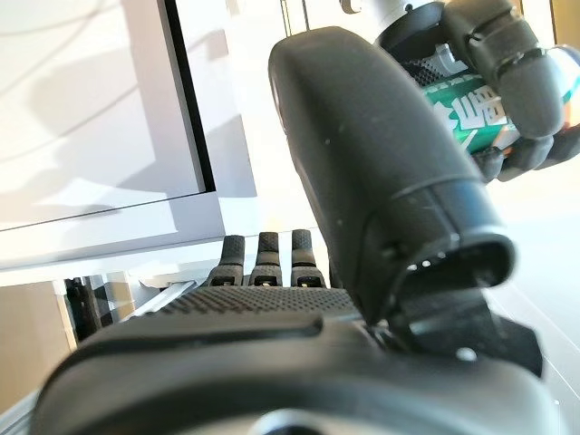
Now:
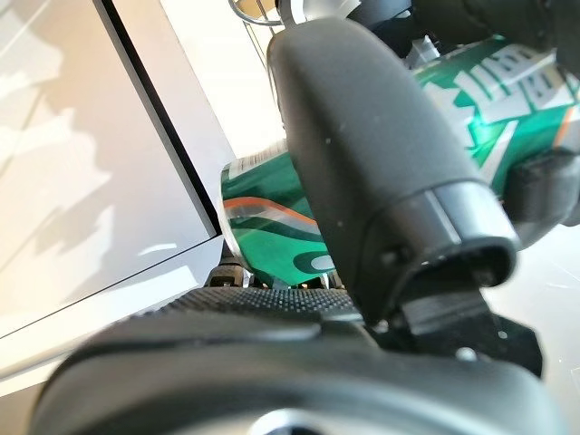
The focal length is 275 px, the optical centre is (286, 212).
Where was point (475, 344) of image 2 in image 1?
on the gripper
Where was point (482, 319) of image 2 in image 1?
on the gripper
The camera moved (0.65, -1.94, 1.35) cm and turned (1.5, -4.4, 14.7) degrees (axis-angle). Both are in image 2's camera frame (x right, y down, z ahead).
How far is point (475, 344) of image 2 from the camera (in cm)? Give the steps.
In image 1: it moves with the camera, so can't triangulate
Estimated depth ≈ 5.2 cm
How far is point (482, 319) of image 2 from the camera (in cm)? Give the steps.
In image 1: it moves with the camera, so can't triangulate
Estimated depth ≈ 5.2 cm
